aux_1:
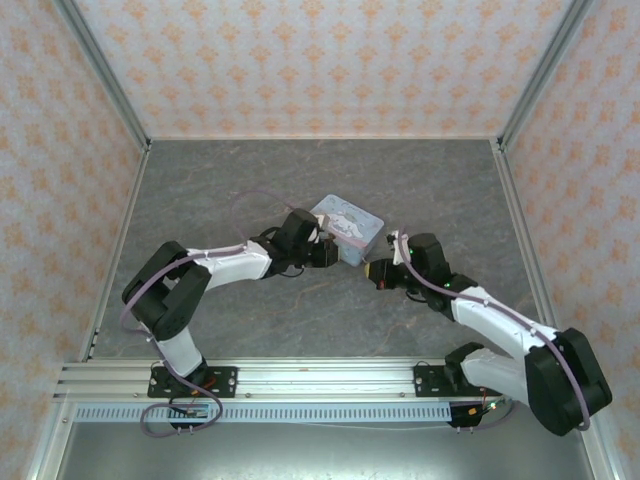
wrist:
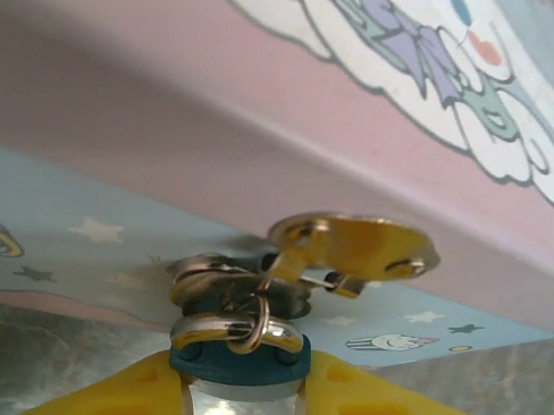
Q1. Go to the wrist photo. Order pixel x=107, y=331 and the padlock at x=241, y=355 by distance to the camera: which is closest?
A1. The padlock at x=241, y=355.

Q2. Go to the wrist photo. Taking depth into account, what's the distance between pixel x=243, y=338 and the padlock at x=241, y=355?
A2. 0.8cm.

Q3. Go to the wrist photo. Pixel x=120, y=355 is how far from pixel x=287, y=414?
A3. 6.9cm.

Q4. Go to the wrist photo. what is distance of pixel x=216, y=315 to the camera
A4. 7.0cm.

